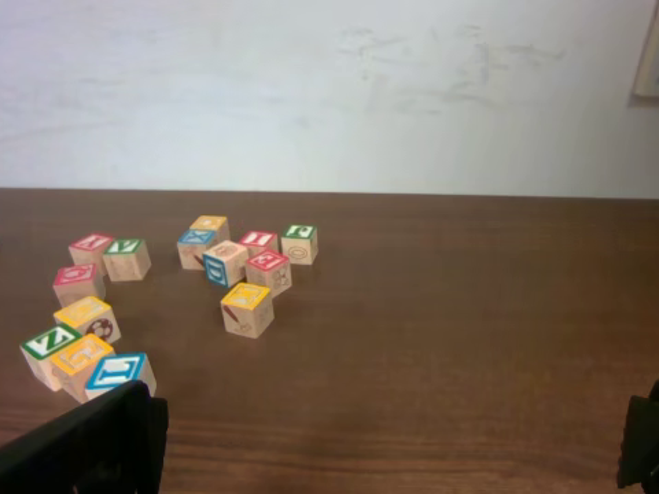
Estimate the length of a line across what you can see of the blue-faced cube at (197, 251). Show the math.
Real size ≈ 4.0 cm
Edge pixels: (197, 229), (197, 269)
Apparent size = 269 - 229 = 40 px
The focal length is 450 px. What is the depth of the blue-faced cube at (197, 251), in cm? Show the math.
Depth = focal length × real size / apparent size = 450 × 4.0 / 40 = 45.0 cm
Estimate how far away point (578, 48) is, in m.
0.53
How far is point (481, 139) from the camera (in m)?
0.59
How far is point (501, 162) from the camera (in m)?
0.60
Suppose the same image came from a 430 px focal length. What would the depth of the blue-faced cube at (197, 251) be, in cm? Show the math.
Depth = focal length × real size / apparent size = 430 × 4.0 / 40 = 43.0 cm
